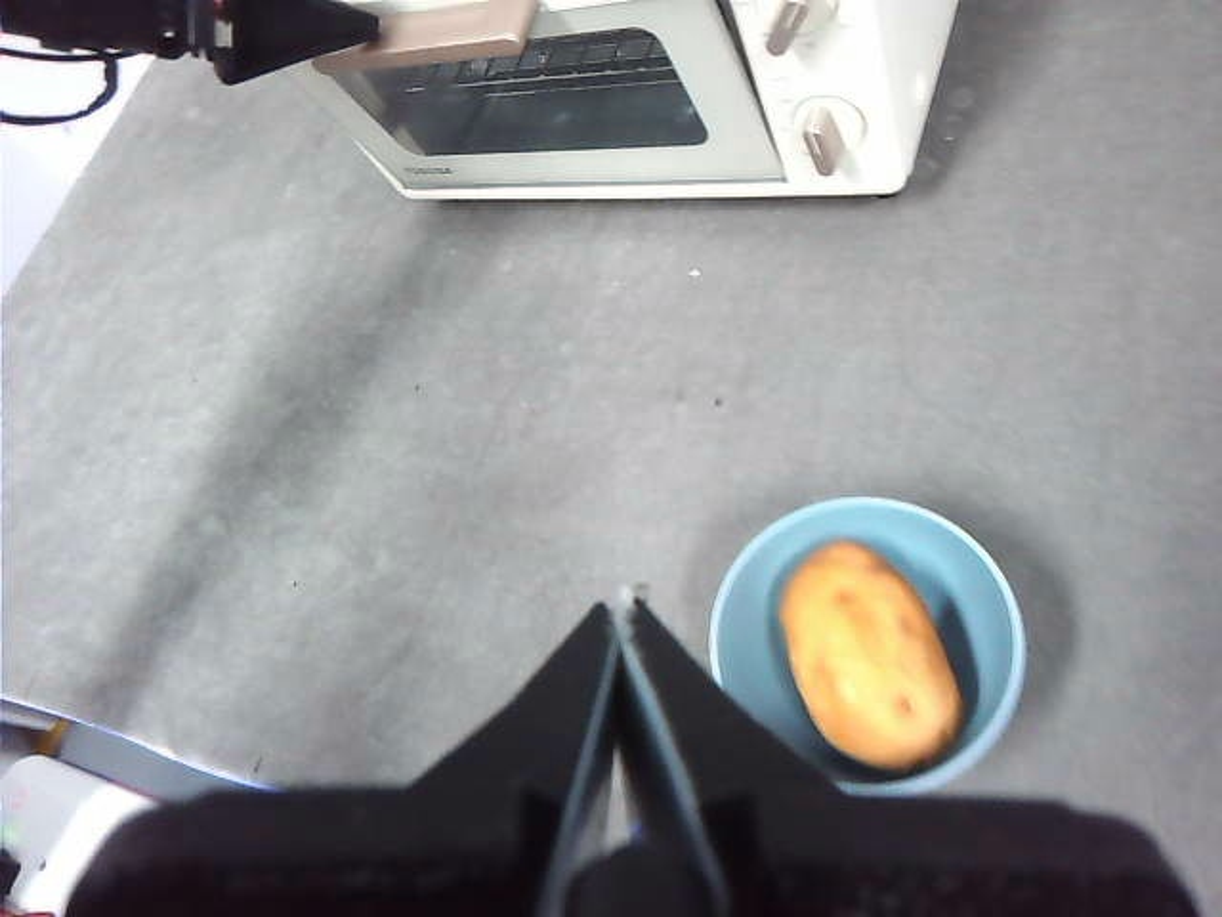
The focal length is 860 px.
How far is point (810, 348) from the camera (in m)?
0.478
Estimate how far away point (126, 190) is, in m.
0.856
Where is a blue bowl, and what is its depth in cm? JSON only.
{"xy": [755, 660], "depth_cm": 38.0}
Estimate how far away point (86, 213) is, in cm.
86.7
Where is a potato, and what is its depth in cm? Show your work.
Pixel: (869, 656)
Opposite edges: (813, 552), (919, 764)
Size in the image = sqrt((919 - 813)**2 + (764 - 552)**2) = 237 px
Actual size ~ 9.3 cm
Depth = focal length * actual size / size in the image = 860 * 9.3 / 237 = 33.7 cm
